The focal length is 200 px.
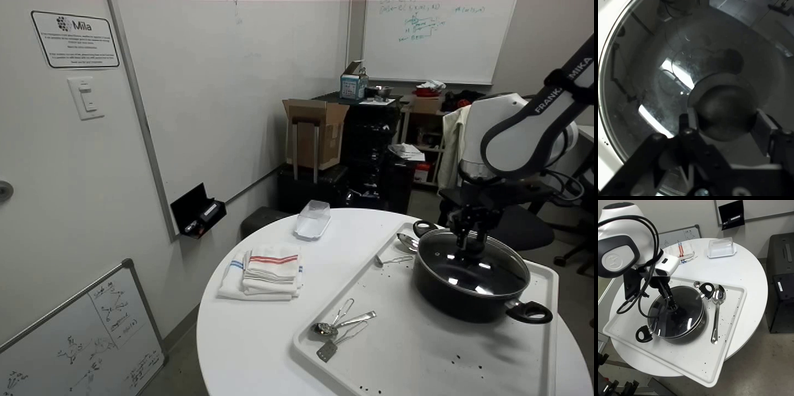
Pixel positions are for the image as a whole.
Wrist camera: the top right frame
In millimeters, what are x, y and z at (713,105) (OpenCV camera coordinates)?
(13, 6, 155)

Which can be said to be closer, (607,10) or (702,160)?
(702,160)

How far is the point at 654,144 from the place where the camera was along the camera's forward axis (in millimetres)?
111

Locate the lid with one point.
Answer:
(784, 90)

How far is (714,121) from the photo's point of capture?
0.16 metres

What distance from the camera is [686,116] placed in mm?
156

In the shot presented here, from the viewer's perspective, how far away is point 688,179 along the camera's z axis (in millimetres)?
119

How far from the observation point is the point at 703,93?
0.529 ft

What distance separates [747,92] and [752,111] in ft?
0.05

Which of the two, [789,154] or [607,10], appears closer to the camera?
[789,154]

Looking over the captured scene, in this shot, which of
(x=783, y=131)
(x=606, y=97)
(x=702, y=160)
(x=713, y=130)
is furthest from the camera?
(x=606, y=97)

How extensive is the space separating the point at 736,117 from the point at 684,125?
0.138ft

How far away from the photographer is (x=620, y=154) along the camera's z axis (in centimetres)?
21.6

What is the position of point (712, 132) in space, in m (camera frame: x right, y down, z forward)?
(0.013, 0.027, 0.160)

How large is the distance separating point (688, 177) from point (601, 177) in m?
0.32

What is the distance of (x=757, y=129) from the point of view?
0.15m

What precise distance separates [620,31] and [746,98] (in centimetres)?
14.0

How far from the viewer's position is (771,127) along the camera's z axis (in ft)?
0.45
